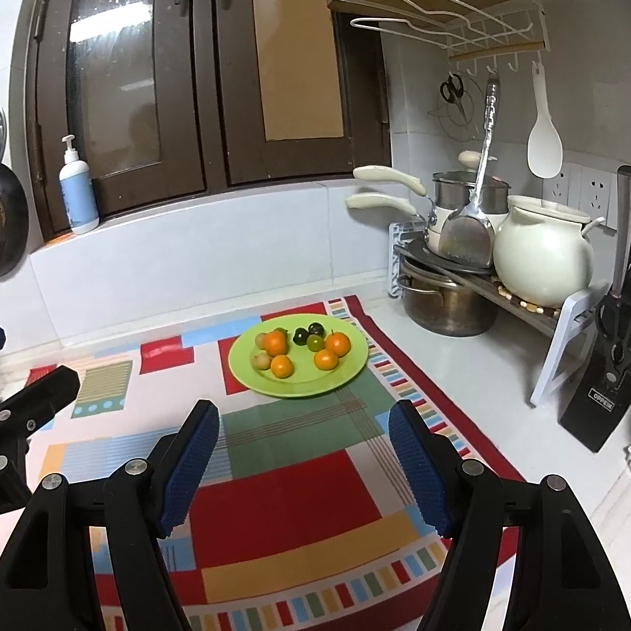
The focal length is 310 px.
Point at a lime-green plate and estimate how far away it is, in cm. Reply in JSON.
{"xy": [309, 381], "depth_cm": 44.6}
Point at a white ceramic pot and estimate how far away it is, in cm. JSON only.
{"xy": [543, 253], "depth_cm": 29.0}
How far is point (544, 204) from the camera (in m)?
0.30
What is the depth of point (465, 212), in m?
0.42
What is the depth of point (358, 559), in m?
0.22
